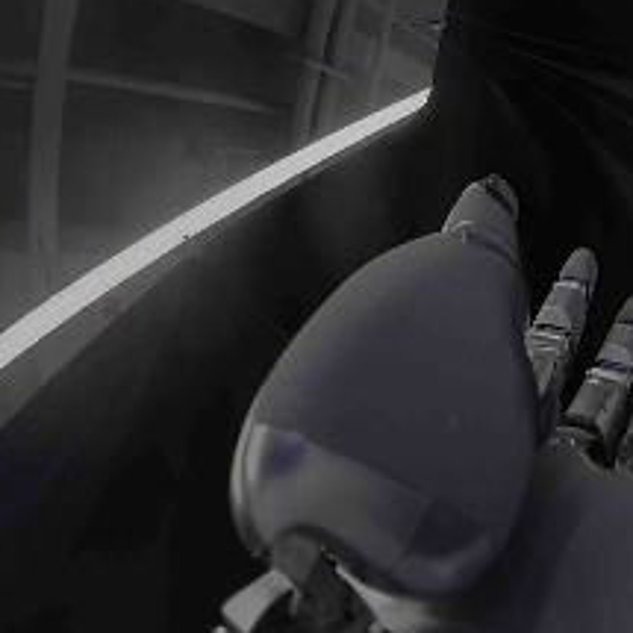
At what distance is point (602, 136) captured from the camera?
77.8 centimetres

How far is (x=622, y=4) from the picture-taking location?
2.420 ft

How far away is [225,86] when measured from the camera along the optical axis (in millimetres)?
2228

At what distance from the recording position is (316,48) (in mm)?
2173

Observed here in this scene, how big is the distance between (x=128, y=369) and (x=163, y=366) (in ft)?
0.240

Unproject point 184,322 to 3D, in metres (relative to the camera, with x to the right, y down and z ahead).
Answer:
(-0.280, 0.017, 0.870)

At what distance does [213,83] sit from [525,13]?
1.753 m

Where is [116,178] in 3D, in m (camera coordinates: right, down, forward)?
(-1.134, -0.531, 2.138)

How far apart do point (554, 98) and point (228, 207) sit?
3.944ft

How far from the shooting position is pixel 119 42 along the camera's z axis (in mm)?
1804

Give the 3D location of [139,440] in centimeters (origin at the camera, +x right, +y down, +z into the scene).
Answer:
(-32.0, 18.1, 72.1)

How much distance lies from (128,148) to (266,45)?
92.9cm

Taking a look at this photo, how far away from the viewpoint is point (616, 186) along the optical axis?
72.6 centimetres

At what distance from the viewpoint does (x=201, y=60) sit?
2.083 meters

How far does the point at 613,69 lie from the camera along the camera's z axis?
792mm

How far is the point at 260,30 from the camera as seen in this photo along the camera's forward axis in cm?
218.3

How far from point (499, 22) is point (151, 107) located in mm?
1822
